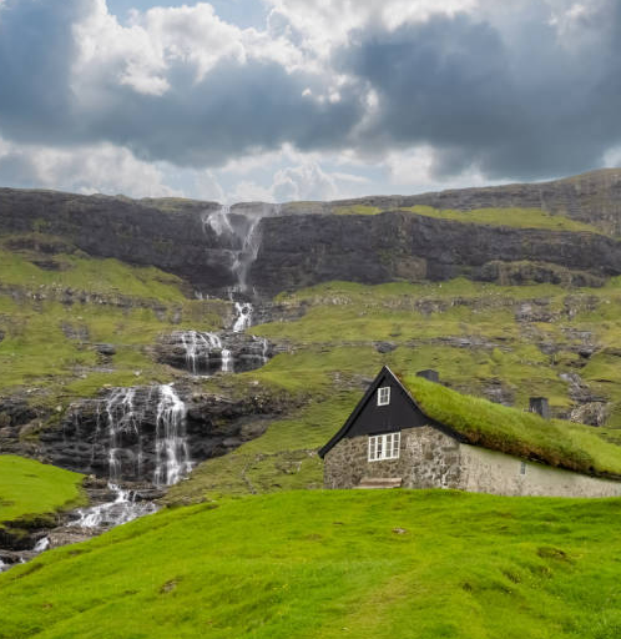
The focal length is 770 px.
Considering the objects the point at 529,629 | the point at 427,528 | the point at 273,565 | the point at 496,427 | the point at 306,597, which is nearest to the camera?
the point at 529,629

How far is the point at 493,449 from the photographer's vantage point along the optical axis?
4813 centimetres

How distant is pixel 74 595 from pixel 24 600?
256 centimetres

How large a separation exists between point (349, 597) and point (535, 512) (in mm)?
14733

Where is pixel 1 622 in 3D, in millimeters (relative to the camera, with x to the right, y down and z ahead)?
(-12408, 12171, 31220)

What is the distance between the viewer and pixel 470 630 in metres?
20.0

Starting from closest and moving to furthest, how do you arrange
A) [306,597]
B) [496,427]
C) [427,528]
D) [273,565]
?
[306,597], [273,565], [427,528], [496,427]

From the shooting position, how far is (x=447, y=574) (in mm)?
23659

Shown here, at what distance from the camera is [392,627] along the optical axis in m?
20.7

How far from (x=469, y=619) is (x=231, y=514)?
27687 millimetres

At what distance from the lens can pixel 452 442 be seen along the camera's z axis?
156ft

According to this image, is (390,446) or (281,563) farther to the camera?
(390,446)

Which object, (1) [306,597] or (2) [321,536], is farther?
(2) [321,536]

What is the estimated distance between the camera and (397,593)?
2331 centimetres

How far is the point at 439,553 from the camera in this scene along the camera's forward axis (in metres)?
29.5

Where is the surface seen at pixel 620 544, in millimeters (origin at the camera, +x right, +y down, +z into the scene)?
(11544, 8398, 29059)

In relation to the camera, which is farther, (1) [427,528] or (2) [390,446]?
(2) [390,446]

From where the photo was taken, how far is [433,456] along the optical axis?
4849cm

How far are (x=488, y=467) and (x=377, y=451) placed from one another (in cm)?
782

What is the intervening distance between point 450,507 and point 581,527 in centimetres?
796

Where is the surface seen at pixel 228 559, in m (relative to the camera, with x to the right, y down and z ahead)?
(-3.54, 10.41, 33.66)

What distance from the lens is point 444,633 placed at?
19956 millimetres

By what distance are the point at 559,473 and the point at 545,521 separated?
17.6 m
